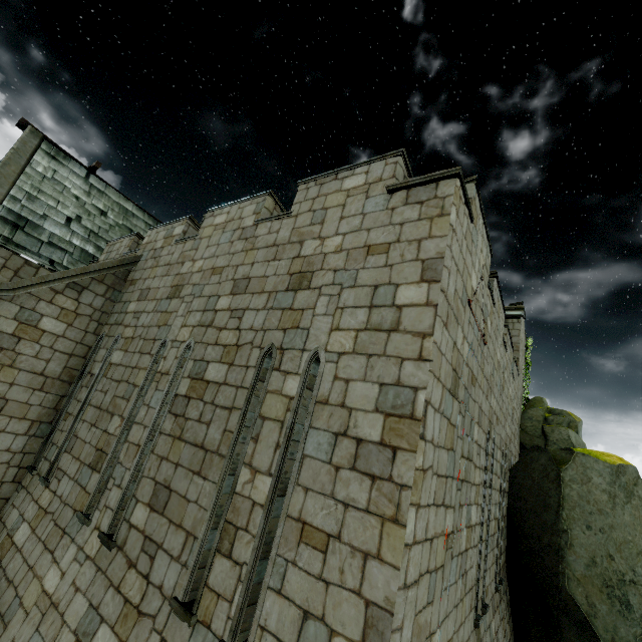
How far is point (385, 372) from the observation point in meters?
4.02

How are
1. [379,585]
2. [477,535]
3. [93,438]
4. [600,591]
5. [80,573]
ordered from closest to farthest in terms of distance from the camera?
[379,585], [80,573], [477,535], [93,438], [600,591]

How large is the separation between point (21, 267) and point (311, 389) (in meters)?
10.8

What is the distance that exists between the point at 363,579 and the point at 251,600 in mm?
1560

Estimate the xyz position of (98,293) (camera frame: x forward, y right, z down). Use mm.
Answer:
(9211, -6376, -792)

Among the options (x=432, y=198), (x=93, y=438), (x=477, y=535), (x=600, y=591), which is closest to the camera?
(x=432, y=198)

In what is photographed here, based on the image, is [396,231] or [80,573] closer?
[396,231]

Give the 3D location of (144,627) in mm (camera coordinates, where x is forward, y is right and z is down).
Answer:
(4203, -2305, 4013)

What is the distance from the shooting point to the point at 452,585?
469cm

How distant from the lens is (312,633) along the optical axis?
3229 millimetres

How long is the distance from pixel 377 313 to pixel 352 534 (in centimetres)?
263

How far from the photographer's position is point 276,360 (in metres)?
5.09

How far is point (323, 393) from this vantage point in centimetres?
436

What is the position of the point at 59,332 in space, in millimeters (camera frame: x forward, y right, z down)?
(8469, -6894, 304)

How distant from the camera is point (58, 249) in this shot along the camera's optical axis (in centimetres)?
1173

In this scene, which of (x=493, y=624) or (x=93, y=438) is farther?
(x=493, y=624)

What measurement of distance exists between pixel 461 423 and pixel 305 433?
2.60 meters

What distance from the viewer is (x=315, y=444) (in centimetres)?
411

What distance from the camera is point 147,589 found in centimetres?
450

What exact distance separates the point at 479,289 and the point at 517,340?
1069cm

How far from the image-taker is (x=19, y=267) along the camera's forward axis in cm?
988

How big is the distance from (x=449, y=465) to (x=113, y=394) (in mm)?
7126
